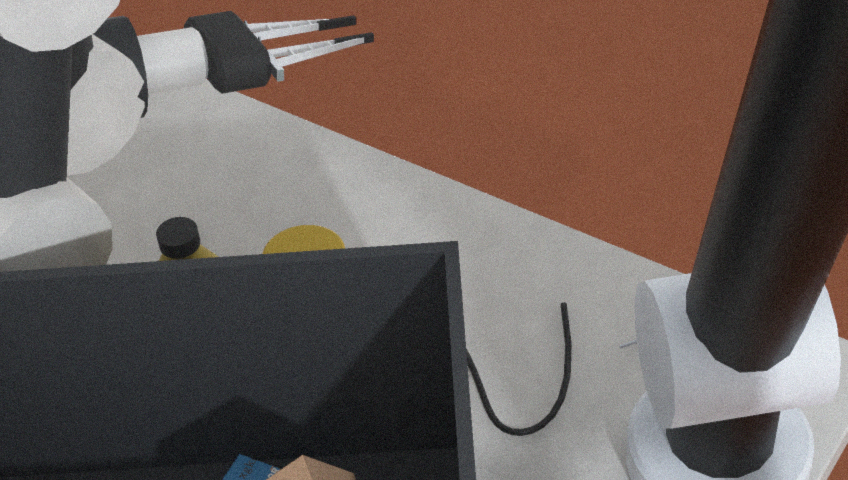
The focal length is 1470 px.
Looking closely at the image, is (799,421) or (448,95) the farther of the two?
(448,95)

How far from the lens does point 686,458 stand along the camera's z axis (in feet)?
3.492

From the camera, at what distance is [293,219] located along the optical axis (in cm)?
132.7

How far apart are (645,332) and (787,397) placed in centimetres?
10.7

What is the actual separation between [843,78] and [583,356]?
0.536 m

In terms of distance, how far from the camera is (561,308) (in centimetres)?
122.6

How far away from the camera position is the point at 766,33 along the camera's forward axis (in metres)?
0.717

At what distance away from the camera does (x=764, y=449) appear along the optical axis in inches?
41.35

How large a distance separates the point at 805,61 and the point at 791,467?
454 mm

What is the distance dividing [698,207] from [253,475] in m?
1.713

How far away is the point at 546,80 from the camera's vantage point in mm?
2898

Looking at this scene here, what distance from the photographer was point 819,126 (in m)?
0.726

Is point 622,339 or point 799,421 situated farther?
point 622,339

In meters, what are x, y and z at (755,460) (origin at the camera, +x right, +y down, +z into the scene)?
(0.238, 0.158, 1.053)

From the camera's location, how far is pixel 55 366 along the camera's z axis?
41.24 inches

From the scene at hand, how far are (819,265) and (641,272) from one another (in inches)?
16.00

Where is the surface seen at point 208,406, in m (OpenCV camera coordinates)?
(-0.160, 0.123, 1.086)

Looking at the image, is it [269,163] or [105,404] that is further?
[269,163]

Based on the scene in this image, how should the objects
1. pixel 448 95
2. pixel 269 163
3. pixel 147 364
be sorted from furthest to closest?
1. pixel 448 95
2. pixel 269 163
3. pixel 147 364

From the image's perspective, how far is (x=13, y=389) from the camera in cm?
106.4

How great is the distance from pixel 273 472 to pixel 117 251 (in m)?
0.355

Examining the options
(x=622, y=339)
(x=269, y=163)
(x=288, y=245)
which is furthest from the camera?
(x=269, y=163)

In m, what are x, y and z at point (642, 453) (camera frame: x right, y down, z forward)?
(0.161, 0.157, 1.080)
